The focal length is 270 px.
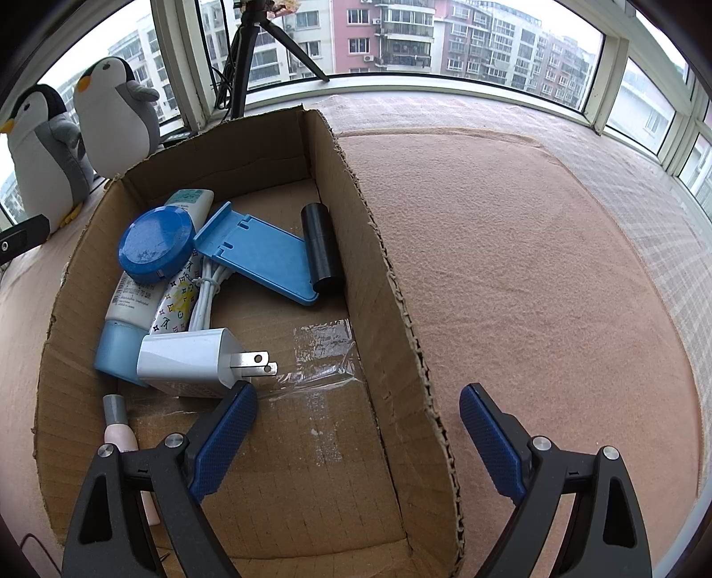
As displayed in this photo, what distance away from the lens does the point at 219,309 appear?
142 mm

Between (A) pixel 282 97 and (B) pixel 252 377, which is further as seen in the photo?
(A) pixel 282 97

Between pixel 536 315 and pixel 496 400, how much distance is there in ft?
0.20

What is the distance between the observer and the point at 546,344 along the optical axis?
0.13 m

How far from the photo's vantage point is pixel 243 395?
0.320ft

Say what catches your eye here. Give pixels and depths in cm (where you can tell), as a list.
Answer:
- open cardboard box (383, 266): 8.1 cm
- blue phone stand (267, 257): 13.9 cm
- pink bottle (120, 438)
- black cylinder (321, 246): 13.5 cm
- white tube (134, 302): 11.2 cm
- white charger plug (192, 363): 9.1 cm

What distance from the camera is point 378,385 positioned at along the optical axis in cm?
10.4

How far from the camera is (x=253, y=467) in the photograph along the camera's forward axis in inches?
3.96

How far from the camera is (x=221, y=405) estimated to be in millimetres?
87

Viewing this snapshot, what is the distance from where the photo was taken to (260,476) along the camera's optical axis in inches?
3.88

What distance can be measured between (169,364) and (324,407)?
0.226ft

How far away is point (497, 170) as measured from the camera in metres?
0.21

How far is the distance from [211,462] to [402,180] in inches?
8.53

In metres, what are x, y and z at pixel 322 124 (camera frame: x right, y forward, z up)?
(-0.020, 0.135, 0.109)

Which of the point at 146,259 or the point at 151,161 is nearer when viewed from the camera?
the point at 146,259

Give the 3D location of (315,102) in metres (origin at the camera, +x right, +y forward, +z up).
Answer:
(-0.060, 0.317, 0.303)

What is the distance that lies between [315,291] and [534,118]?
528 millimetres
